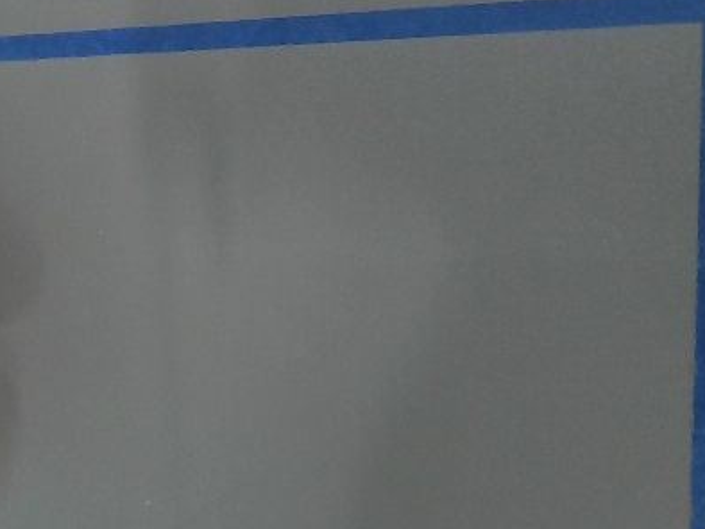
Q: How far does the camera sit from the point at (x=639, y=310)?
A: 27.1 centimetres
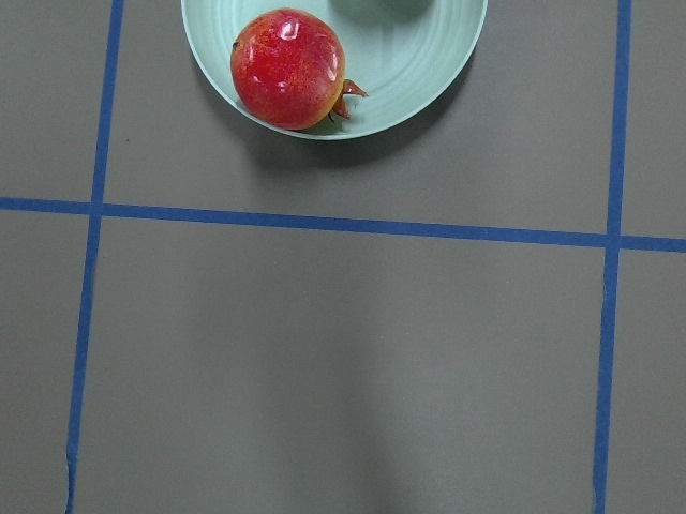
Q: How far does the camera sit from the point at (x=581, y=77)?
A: 38.1 centimetres
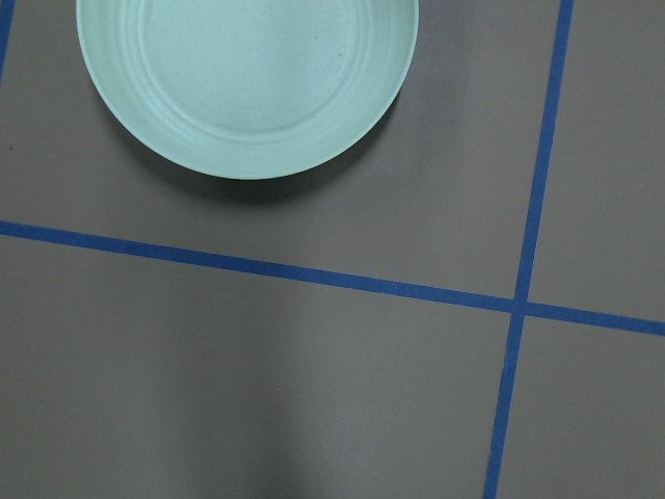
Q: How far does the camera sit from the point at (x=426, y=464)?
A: 35.7 centimetres
